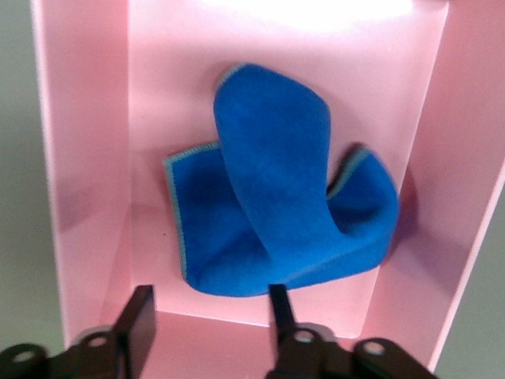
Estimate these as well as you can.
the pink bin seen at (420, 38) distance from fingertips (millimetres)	222
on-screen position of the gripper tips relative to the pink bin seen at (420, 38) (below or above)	below
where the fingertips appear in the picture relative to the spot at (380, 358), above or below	above
